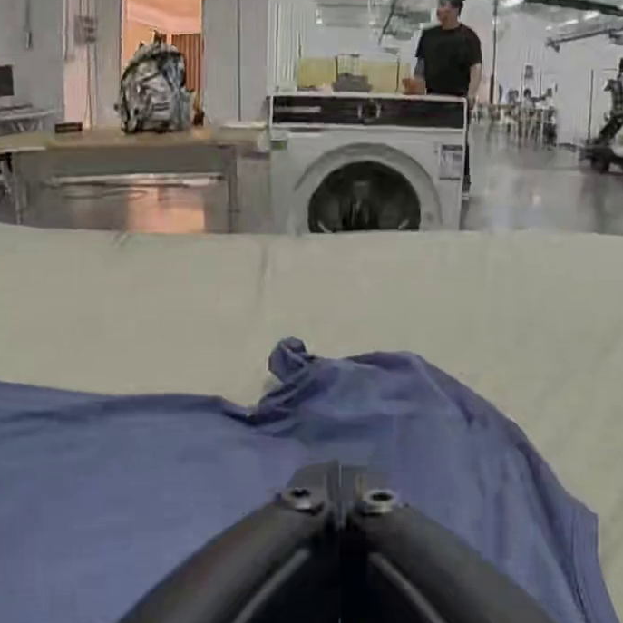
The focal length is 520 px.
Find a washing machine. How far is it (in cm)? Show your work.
Position in the image: (353, 160)
Edges: (271, 162), (463, 162)
Span in pixels = 463 − 271 = 192 px
Real span ≈ 58.0 cm
Depth = focal length × real span ÷ span in pixels = 520 × 58.0 ÷ 192 = 157.1 cm
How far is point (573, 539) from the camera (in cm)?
28.7
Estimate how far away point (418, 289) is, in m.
0.739
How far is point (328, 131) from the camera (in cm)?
149.5
